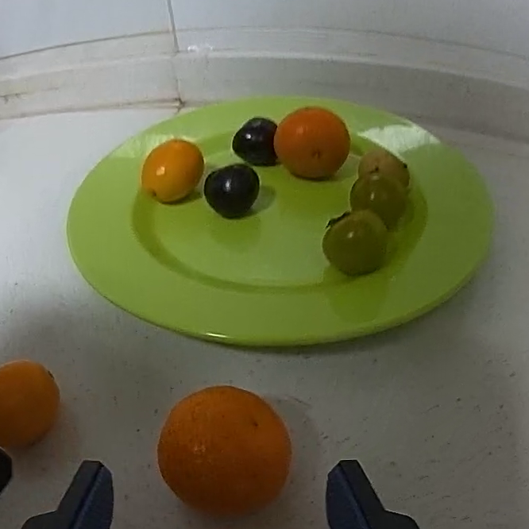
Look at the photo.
If a robot asked for the rightmost of the larger orange @ column 225, row 450 and the smaller orange @ column 16, row 403 picked the larger orange @ column 225, row 450, did it make a mistake? -> no
To have a horizontal scan of the image reach the larger orange @ column 225, row 450 only after the smaller orange @ column 16, row 403, should it begin at the left or right edge? -> left
